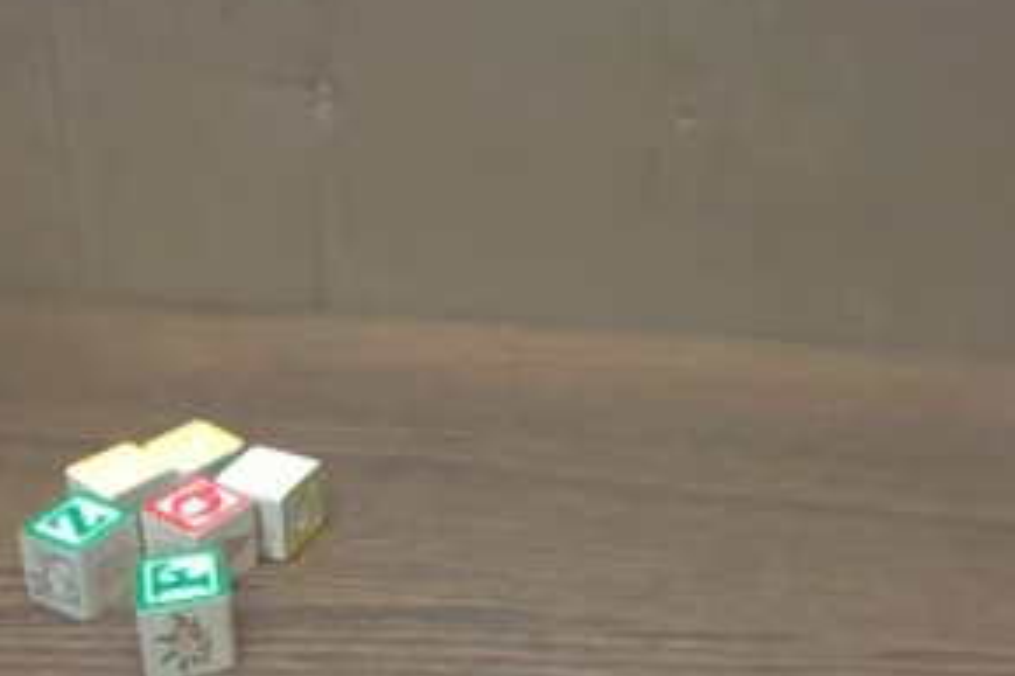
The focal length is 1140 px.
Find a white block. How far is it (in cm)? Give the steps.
Location: (78, 537)
Edge pixels: (57, 612), (94, 502)
Span in the image = √((94 - 57)² + (612 - 502)²) = 116 px
Physical span ≈ 4.0 cm
Depth = focal length × physical span / span in the image = 1140 × 4.0 / 116 = 39.3 cm
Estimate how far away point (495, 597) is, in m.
0.41
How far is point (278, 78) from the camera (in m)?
0.60
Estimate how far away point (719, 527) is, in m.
0.45
